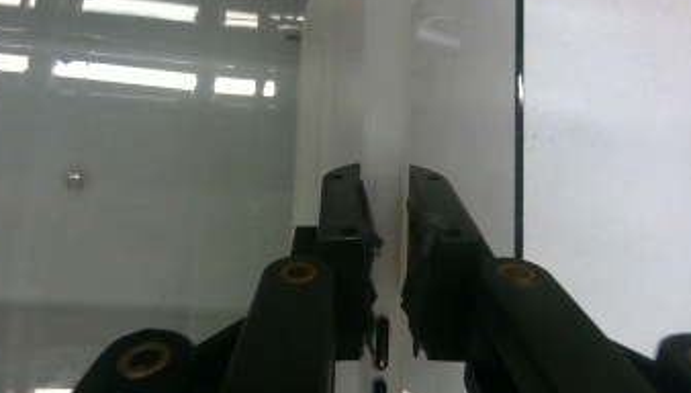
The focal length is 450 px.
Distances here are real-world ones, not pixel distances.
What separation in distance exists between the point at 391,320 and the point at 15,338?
0.464 feet

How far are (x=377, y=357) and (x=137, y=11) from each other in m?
0.154

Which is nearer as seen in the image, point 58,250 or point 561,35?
point 58,250

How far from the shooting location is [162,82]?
165 mm

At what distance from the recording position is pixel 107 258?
15.9 cm

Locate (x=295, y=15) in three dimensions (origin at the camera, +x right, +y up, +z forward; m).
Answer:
(-0.020, 0.073, 0.175)

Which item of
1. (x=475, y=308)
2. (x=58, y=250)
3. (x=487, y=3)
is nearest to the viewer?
(x=475, y=308)

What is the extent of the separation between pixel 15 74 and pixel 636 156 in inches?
9.96

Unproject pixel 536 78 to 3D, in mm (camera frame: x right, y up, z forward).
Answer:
(82, 51, 191)

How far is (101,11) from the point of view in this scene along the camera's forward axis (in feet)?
0.535

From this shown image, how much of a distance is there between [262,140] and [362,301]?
0.347 ft

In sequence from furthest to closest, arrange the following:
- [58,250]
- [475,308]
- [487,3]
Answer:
[487,3]
[58,250]
[475,308]

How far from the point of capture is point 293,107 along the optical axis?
173 mm

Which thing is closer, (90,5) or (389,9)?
(389,9)

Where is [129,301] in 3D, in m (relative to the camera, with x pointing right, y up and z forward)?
(-0.078, -0.038, 0.159)

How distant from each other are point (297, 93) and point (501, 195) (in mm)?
94

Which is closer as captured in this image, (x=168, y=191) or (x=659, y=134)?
(x=168, y=191)

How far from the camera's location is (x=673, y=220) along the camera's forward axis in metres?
0.197

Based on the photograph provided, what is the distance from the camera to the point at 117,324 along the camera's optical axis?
0.519ft

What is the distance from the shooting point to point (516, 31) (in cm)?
19.1

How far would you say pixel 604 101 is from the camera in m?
0.195

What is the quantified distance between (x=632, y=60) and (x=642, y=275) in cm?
9.5

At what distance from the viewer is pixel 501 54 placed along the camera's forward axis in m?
0.191
